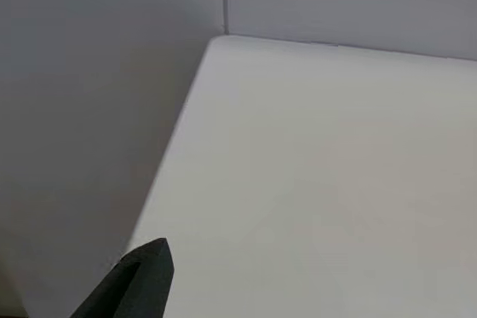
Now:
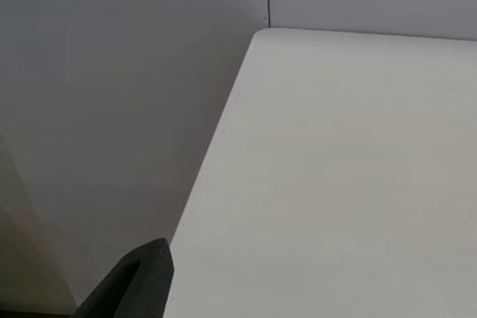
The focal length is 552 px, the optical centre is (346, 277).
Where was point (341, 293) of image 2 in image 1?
[294, 300]
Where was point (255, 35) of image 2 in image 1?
[212, 42]
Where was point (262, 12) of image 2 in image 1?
[218, 17]
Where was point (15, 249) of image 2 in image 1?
out of view
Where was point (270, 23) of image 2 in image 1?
[227, 30]
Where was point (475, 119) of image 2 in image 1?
[424, 132]
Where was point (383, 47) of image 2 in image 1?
[337, 58]
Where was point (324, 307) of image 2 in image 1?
[279, 313]
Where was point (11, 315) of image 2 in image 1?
out of view
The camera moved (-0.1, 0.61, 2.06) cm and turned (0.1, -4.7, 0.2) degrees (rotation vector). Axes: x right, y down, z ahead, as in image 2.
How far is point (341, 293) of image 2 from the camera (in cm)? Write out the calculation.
In image 1: (294, 300)
Lens distortion: small
Without the rotation = (294, 300) rotated by (-0.1, 4.7, -0.2) degrees = (340, 301)
Shift in y = 301 - 293 = 8 px, too small to triangulate
Depth: about 37.9 cm
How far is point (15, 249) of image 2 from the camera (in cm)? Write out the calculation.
In image 1: out of view, so can't triangulate
Depth: about 100.2 cm
